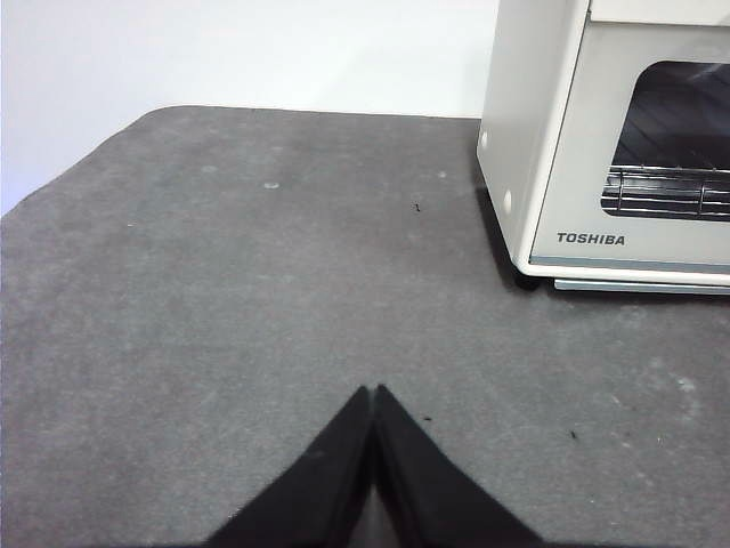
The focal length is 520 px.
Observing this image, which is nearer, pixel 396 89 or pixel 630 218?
pixel 630 218

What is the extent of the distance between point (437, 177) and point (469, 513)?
1.595ft

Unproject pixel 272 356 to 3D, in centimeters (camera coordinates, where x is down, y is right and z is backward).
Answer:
(4.8, -5.9, -30.4)

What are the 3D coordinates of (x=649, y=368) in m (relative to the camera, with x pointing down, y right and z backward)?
(0.055, 0.162, -0.305)

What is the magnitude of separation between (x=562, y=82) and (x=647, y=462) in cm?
19.4

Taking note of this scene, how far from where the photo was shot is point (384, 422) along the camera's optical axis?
101mm

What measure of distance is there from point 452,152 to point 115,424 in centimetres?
45.3

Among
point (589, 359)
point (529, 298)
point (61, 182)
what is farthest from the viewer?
point (61, 182)

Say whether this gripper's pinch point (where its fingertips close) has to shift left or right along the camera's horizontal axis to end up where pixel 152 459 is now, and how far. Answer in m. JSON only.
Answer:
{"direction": "left", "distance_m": 0.104}

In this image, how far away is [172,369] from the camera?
0.292m

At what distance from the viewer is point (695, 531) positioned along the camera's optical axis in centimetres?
22.2

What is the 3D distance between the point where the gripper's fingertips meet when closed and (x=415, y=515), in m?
0.053

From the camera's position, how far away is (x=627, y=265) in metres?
0.332

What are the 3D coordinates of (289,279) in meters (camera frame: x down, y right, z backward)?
(0.003, -0.060, -0.371)

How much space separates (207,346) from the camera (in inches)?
12.16

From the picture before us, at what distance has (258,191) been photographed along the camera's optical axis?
49.1 cm

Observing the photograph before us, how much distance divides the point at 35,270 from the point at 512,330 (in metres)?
0.334

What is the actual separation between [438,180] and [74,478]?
401 millimetres

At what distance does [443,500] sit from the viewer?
7.3 centimetres

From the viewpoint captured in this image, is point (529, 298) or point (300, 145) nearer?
point (529, 298)

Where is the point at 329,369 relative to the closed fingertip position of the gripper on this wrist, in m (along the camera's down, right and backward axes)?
(0.025, -0.026, -0.173)

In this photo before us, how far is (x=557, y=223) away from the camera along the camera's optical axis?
1.043 feet

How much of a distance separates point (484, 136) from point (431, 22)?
25.8 centimetres

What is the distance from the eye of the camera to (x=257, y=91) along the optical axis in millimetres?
691

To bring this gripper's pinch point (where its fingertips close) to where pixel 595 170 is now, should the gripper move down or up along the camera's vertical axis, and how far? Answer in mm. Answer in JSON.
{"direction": "up", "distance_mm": 89}

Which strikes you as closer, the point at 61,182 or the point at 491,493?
the point at 491,493

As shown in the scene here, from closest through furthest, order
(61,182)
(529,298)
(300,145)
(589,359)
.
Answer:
(589,359), (529,298), (61,182), (300,145)
